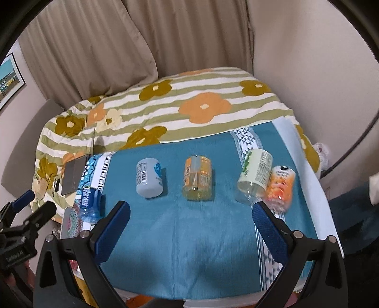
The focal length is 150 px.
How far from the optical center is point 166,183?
1.160 feet

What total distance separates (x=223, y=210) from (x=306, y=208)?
19.7 centimetres

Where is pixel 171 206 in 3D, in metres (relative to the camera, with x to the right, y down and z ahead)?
(-0.042, 0.101, 0.318)

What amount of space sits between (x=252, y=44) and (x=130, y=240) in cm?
154.8

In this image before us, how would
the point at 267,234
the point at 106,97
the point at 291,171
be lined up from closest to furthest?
the point at 267,234, the point at 291,171, the point at 106,97

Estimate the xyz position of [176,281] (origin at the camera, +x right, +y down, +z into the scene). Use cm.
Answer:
(-2.7, 24.1, 21.8)

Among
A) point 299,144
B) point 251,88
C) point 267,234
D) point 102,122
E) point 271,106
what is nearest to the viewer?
point 267,234

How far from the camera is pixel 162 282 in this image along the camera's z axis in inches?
8.62

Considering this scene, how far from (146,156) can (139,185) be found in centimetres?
13.9

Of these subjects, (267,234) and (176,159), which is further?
(176,159)

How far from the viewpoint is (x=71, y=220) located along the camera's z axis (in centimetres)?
31.9

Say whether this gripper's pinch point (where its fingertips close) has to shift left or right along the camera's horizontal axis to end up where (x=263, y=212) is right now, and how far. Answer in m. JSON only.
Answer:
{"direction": "right", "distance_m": 0.052}

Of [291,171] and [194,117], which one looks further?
[194,117]

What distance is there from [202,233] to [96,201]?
0.28 metres

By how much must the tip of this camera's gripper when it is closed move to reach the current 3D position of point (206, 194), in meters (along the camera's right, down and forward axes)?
(0.032, 0.031, 0.157)

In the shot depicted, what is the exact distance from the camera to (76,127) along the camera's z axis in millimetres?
955

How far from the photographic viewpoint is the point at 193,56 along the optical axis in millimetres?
1110

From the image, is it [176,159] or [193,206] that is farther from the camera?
[176,159]

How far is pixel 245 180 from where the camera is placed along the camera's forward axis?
259 millimetres

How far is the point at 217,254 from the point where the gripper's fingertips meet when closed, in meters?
0.19

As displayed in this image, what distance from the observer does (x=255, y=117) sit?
2.133 feet

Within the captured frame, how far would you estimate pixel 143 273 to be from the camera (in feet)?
0.77

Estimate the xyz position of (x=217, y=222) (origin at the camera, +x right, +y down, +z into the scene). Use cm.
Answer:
(5.7, 12.8, 27.9)

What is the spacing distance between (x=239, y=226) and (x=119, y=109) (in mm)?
1102

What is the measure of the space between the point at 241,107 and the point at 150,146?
560mm

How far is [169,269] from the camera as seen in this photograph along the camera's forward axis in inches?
9.24

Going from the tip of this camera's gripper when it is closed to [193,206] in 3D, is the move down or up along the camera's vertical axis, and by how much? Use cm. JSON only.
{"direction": "down", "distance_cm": 6.3}
